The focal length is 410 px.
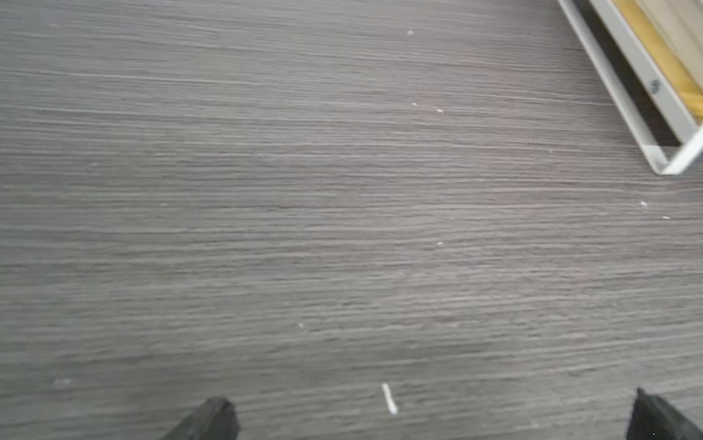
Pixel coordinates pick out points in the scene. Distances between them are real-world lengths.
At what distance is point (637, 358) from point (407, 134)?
0.470ft

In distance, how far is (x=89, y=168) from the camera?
0.197 metres

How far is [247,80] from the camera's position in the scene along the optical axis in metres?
0.236

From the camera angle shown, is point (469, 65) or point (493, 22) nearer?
point (469, 65)

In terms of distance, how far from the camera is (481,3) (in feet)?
1.005

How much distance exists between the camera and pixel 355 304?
0.163m

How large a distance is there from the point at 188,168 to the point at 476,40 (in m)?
0.201

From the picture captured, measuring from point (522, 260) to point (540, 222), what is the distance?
1.00 inches

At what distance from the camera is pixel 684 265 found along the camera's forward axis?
0.580 feet

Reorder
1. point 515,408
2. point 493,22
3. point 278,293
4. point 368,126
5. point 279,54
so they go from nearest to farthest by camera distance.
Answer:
point 515,408 → point 278,293 → point 368,126 → point 279,54 → point 493,22

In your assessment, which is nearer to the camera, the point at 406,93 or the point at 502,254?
the point at 502,254

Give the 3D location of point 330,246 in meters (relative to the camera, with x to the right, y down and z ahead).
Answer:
(-0.007, 0.010, 0.178)

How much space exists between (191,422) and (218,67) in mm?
196

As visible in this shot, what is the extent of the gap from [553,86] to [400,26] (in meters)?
0.112

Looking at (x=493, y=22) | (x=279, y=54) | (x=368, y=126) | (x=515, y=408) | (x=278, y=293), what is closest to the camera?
(x=515, y=408)

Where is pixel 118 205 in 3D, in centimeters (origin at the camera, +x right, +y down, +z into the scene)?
(-9.1, -0.6, 18.7)

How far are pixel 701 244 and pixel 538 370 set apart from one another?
12.0cm

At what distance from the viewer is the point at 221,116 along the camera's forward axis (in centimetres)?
21.9

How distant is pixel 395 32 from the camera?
274 millimetres

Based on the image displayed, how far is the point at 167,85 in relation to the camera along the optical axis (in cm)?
23.1

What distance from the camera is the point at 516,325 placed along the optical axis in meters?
0.159

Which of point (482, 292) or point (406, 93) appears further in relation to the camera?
point (406, 93)

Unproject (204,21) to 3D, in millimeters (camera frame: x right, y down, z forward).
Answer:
(-87, -114, 266)
